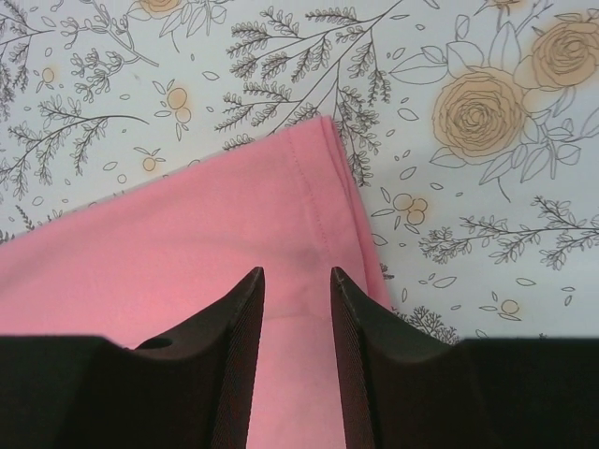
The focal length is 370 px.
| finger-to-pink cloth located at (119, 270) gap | 14 centimetres |
